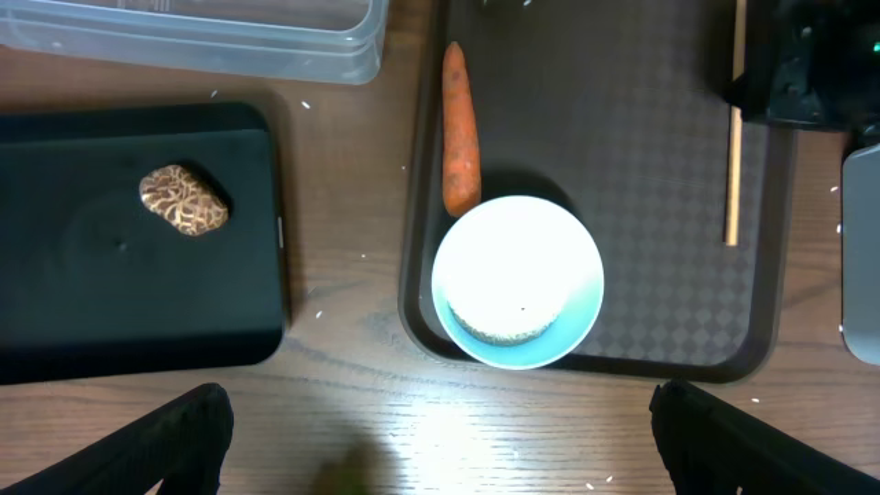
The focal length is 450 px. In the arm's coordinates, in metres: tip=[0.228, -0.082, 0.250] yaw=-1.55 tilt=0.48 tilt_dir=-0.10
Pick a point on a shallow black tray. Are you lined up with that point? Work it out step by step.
Shallow black tray: pixel (602, 116)
Spot straight below the gripper: (421, 298)
Error right in the picture ≈ 0.145 m
Error up in the picture ≈ 0.148 m
Picture right, in the arm's axes = (cos(yaw), sin(yaw)) = (cos(-1.55), sin(-1.55)) = (0.021, -1.000)
Picture up, in the arm's axes = (-sin(yaw), cos(yaw)) = (1.000, 0.021)
Move = error right × picture right + error up × picture up = 0.145 × (0.021, -1.000) + 0.148 × (1.000, 0.021) = (0.151, -0.142) m
Target = tip + move = (0.228, -0.082) + (0.151, -0.142) = (0.379, -0.224) m
Length of the move = √(0.151² + (-0.142)²) = 0.207 m
Lined up (within 0.02 m)? 0.207 ≥ 0.02, so no
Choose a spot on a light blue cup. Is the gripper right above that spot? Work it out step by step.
Light blue cup: pixel (514, 212)
Spot straight below the gripper: (421, 298)
Error right in the picture ≈ 0.065 m
Error up in the picture ≈ 0.065 m
Picture right, in the arm's axes = (cos(yaw), sin(yaw)) = (cos(-1.55), sin(-1.55)) = (0.021, -1.000)
Picture up, in the arm's axes = (-sin(yaw), cos(yaw)) = (1.000, 0.021)
Move = error right × picture right + error up × picture up = 0.065 × (0.021, -1.000) + 0.065 × (1.000, 0.021) = (0.066, -0.064) m
Target = tip + move = (0.228, -0.082) + (0.066, -0.064) = (0.294, -0.146) m
Length of the move = √(0.066² + (-0.064)²) = 0.092 m
Lined up (within 0.02 m)? 0.092 ≥ 0.02, so no
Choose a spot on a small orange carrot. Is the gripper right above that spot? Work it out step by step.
Small orange carrot: pixel (462, 186)
Spot straight below the gripper: (421, 298)
Error right in the picture ≈ 0.029 m
Error up in the picture ≈ 0.084 m
Picture right, in the arm's axes = (cos(yaw), sin(yaw)) = (cos(-1.55), sin(-1.55)) = (0.021, -1.000)
Picture up, in the arm's axes = (-sin(yaw), cos(yaw)) = (1.000, 0.021)
Move = error right × picture right + error up × picture up = 0.029 × (0.021, -1.000) + 0.084 × (1.000, 0.021) = (0.085, -0.027) m
Target = tip + move = (0.228, -0.082) + (0.085, -0.027) = (0.313, -0.109) m
Length of the move = √(0.085² + (-0.027)²) = 0.089 m
Lined up (within 0.02 m)? 0.089 ≥ 0.02, so no
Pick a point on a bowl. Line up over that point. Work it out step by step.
Bowl: pixel (517, 261)
Spot straight below the gripper: (421, 298)
Error right in the picture ≈ 0.073 m
Error up in the picture ≈ 0.029 m
Picture right, in the arm's axes = (cos(yaw), sin(yaw)) = (cos(-1.55), sin(-1.55)) = (0.021, -1.000)
Picture up, in the arm's axes = (-sin(yaw), cos(yaw)) = (1.000, 0.021)
Move = error right × picture right + error up × picture up = 0.073 × (0.021, -1.000) + 0.029 × (1.000, 0.021) = (0.031, -0.072) m
Target = tip + move = (0.228, -0.082) + (0.031, -0.072) = (0.259, -0.154) m
Length of the move = √(0.031² + (-0.072)²) = 0.078 m
Lined up to begin with (within 0.02 m)? 0.078 ≥ 0.02, so no
